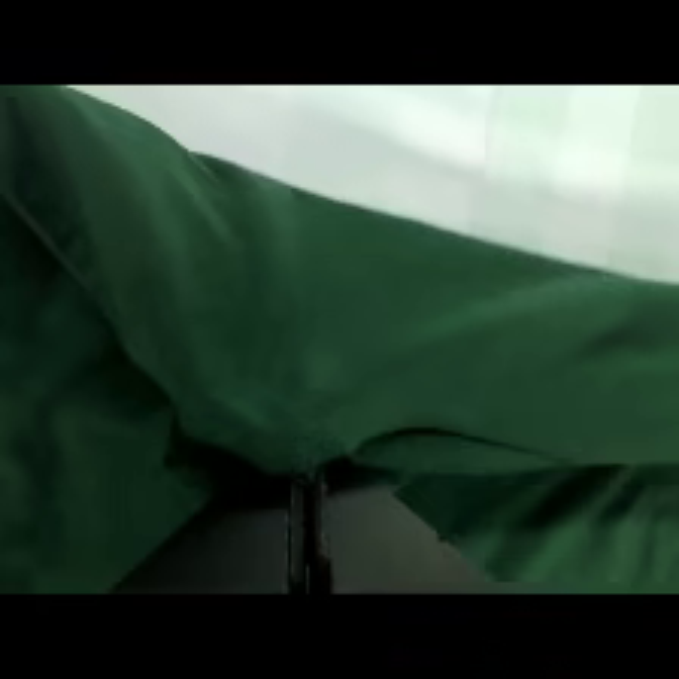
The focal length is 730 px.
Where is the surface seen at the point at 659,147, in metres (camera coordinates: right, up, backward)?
(0.143, 0.085, -0.304)

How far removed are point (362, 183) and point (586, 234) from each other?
10.7 cm

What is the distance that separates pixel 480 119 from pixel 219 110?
9.8cm

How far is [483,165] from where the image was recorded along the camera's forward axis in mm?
264

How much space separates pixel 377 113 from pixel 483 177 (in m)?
0.05

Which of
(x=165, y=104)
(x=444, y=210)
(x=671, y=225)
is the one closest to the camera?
(x=165, y=104)

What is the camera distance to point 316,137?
0.23m

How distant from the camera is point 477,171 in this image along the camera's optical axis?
0.26 metres

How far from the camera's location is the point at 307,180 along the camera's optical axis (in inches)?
9.16

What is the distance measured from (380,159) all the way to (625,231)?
124 millimetres

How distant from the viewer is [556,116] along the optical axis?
10.85 inches

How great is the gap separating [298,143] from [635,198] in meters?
0.16

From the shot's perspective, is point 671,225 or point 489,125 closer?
point 489,125

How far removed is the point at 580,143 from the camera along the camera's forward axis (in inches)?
11.16

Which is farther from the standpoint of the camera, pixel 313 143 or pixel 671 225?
pixel 671 225

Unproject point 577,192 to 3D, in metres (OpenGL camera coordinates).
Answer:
(0.103, 0.063, -0.287)

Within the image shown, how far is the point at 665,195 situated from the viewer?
311mm

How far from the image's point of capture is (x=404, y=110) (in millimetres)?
245

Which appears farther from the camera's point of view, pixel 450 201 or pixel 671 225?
pixel 671 225

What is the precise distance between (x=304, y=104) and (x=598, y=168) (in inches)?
5.20

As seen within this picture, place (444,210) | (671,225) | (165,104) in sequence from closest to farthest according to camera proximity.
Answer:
(165,104) → (444,210) → (671,225)

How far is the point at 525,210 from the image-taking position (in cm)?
27.7

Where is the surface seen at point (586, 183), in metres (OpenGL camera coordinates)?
(0.107, 0.067, -0.289)
